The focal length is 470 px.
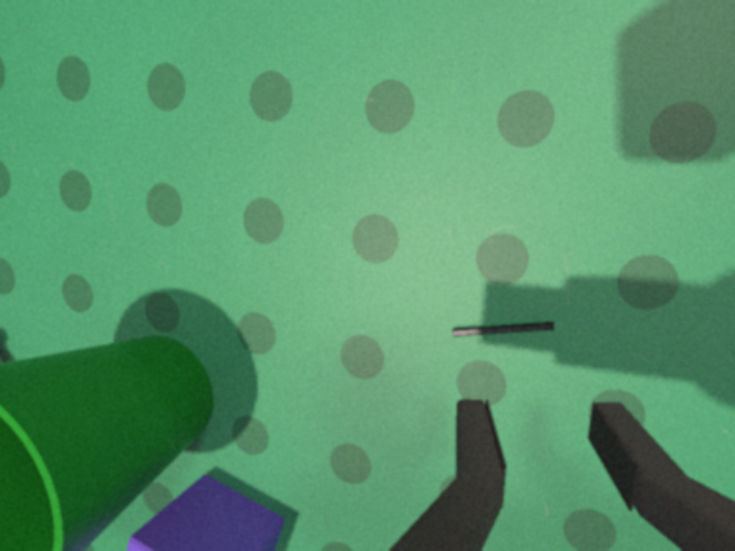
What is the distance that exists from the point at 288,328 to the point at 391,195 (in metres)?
0.071

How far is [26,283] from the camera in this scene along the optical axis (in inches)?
9.61

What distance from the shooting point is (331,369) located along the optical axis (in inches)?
7.63

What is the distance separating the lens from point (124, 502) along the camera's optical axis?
16.9 centimetres

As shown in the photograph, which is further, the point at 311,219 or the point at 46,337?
the point at 46,337

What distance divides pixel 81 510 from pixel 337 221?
4.81 inches

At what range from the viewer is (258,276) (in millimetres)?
198

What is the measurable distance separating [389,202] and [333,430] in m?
0.099

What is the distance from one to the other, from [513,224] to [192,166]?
5.24 inches

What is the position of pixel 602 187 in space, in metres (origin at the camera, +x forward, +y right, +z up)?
(0.148, 0.078, 0.029)

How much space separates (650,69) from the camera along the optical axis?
5.42 inches

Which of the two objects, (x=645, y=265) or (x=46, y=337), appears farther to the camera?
(x=46, y=337)

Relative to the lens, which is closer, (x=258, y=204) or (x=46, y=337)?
(x=258, y=204)

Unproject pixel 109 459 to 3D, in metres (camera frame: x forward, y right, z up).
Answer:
(0.157, -0.082, -0.059)

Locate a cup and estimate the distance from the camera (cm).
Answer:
(71, 432), 14.9 cm

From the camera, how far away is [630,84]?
140mm

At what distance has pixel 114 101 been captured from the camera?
20.8cm

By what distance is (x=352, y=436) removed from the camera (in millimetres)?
196
